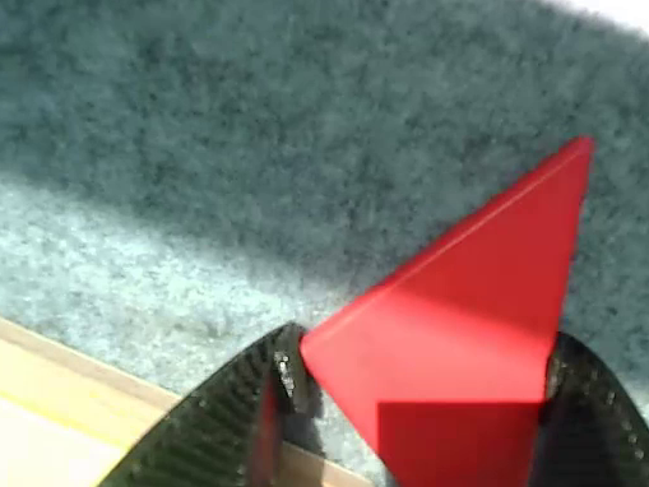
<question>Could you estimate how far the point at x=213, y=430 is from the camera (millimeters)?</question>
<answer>93 mm from the camera.</answer>
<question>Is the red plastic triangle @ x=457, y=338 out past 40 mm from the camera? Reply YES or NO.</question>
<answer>YES.</answer>
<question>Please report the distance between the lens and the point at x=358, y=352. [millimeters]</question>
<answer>Its depth is about 108 mm.</answer>
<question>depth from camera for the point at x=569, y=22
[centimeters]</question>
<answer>The point at x=569, y=22 sits about 10.8 cm away.</answer>
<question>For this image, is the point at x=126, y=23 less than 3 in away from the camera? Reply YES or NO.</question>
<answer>NO.</answer>
